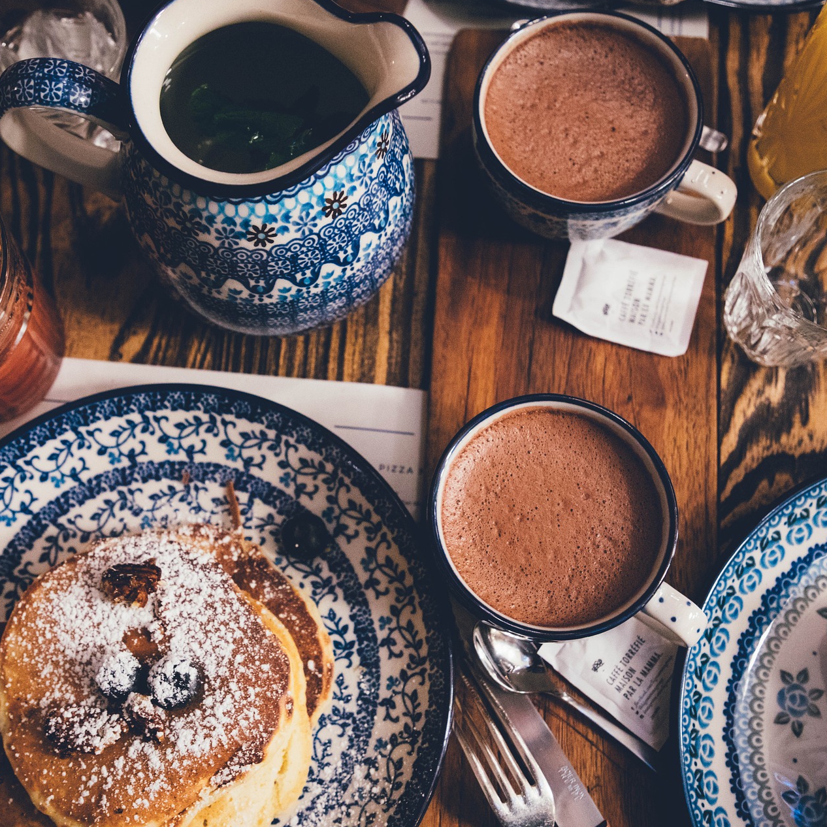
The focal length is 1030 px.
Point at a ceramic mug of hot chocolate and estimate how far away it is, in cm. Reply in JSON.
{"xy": [558, 522], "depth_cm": 40.6}
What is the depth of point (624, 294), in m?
0.46
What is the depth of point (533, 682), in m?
0.42
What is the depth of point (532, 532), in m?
0.41
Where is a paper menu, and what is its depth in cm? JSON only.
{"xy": [314, 398], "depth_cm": 46.1}
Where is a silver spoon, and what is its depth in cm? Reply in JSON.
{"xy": [537, 679], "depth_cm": 42.4}
